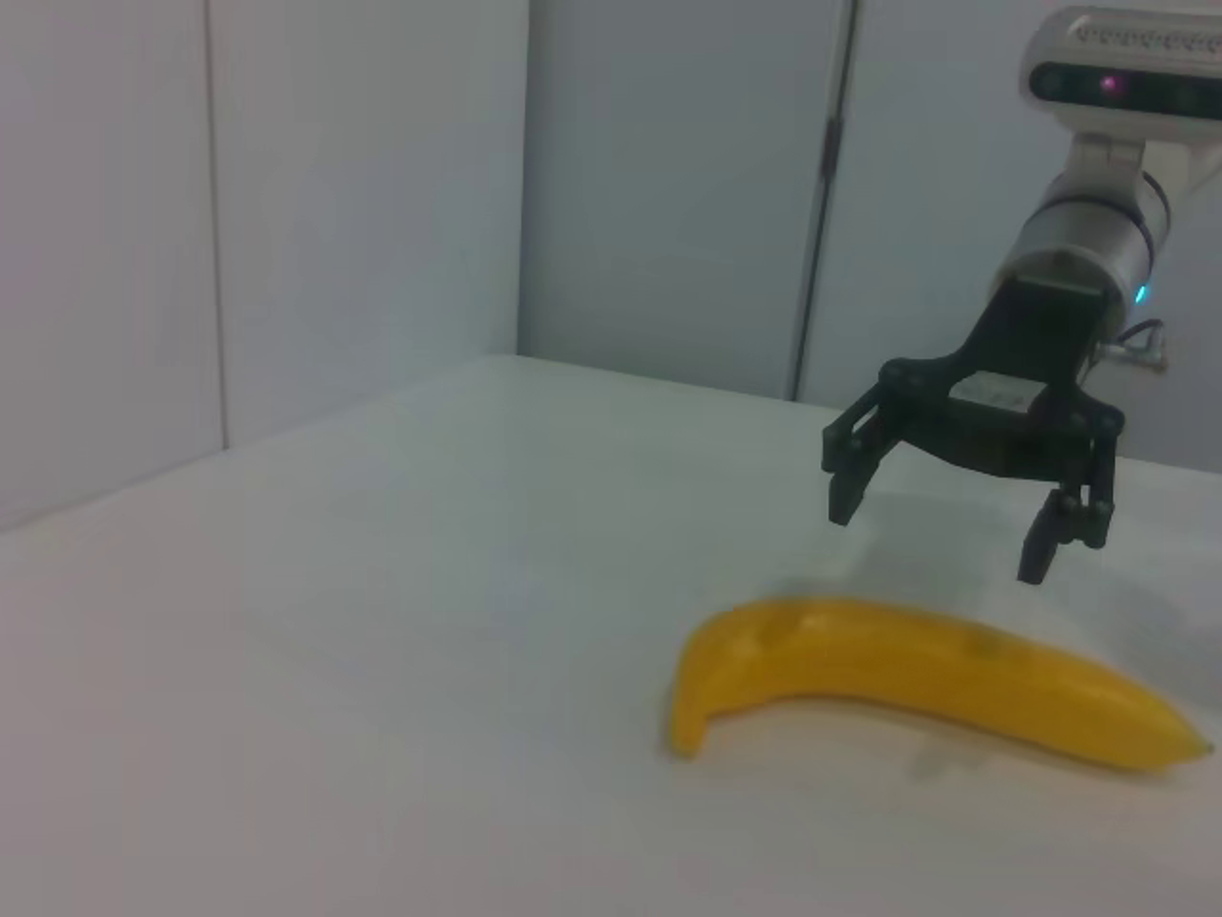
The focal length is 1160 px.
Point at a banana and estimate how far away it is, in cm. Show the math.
Location: (917, 677)
Opposite edges: (674, 675), (1149, 689)
Span in the image = sqrt((1149 - 674)^2 + (689 - 675)^2) = 475 px
True span ≈ 17.4 cm
Depth = focal length * true span / span in the image = 1160 * 17.4 / 475 = 42.5 cm
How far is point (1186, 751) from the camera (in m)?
0.416
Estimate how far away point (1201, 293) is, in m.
0.829
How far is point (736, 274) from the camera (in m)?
0.941
